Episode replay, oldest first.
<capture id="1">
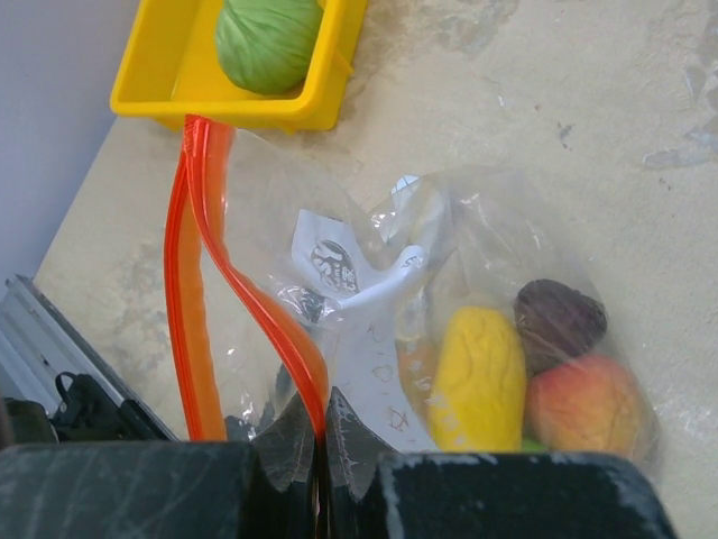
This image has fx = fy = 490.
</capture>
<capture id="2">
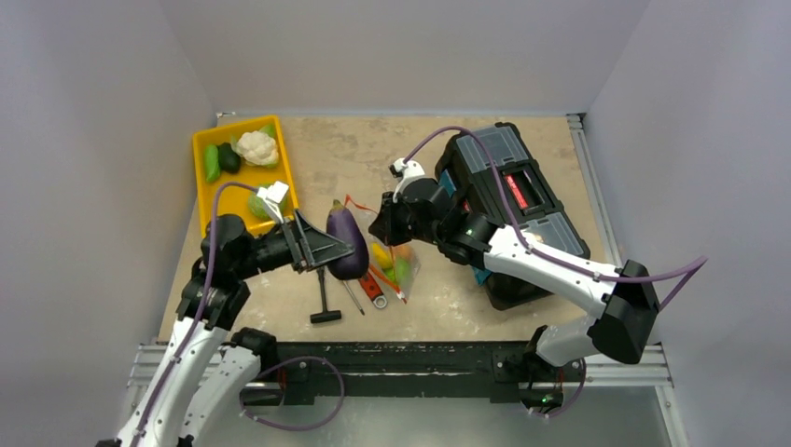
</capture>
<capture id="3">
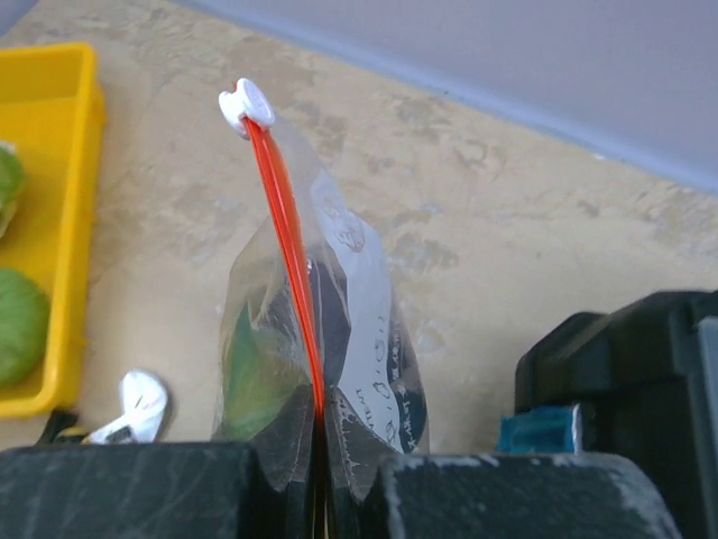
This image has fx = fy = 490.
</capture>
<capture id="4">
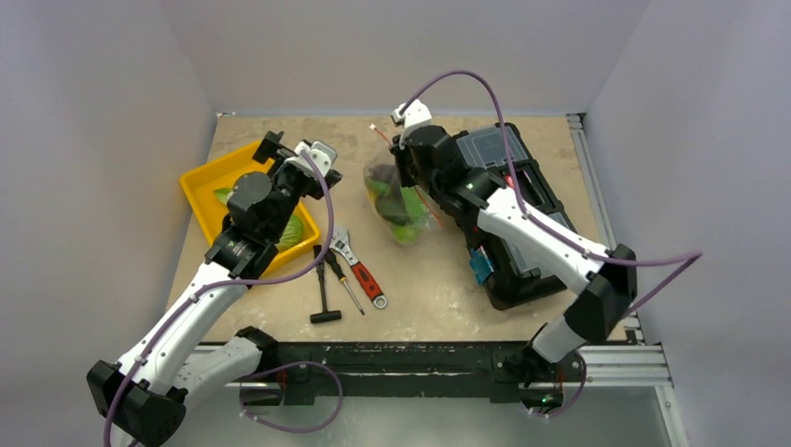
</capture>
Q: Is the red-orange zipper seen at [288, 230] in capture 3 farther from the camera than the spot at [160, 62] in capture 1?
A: no
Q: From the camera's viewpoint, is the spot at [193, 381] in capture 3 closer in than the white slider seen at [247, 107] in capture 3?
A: no
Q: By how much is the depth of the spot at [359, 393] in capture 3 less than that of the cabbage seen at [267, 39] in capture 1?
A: 23.5 cm
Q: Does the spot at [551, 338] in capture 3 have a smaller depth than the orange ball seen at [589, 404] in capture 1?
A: no
